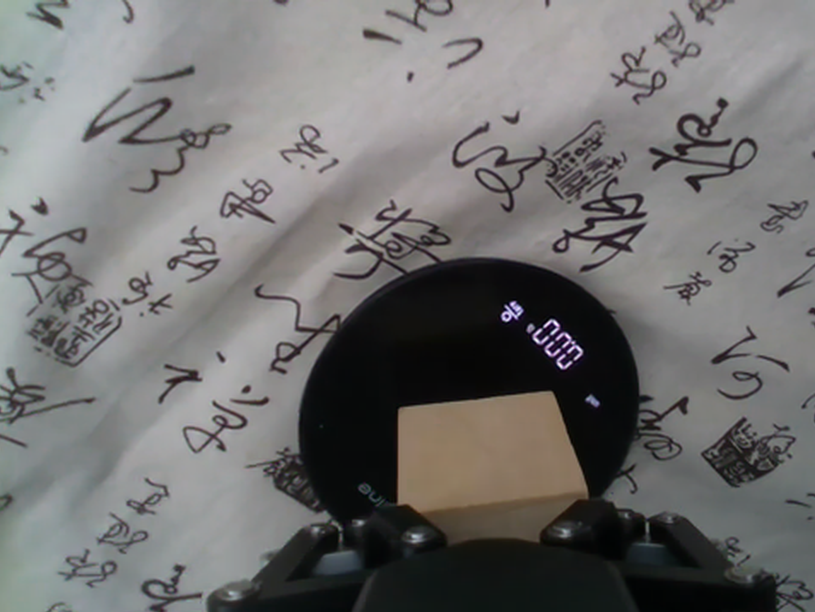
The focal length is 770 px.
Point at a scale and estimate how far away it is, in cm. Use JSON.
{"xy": [477, 330], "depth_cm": 30.8}
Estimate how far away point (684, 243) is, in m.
0.332
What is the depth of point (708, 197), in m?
0.324
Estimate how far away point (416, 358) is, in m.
0.307
